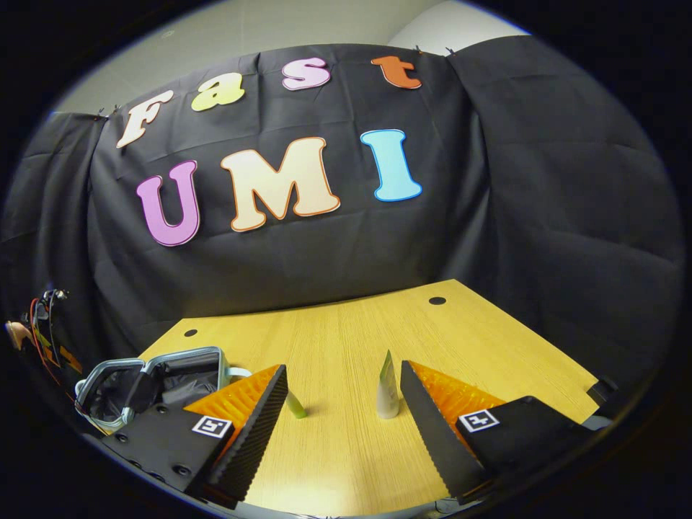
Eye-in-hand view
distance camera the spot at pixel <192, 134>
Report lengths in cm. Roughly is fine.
65 centimetres
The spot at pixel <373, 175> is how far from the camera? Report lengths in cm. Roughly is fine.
79 centimetres
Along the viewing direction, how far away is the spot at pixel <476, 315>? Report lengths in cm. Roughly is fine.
59 centimetres
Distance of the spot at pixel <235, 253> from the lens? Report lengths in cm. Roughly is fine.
76 centimetres
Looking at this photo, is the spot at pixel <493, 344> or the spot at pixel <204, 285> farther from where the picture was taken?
the spot at pixel <204, 285>
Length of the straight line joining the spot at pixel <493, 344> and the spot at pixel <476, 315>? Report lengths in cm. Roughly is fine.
16 centimetres
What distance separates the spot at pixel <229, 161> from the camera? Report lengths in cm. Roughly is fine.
70 centimetres
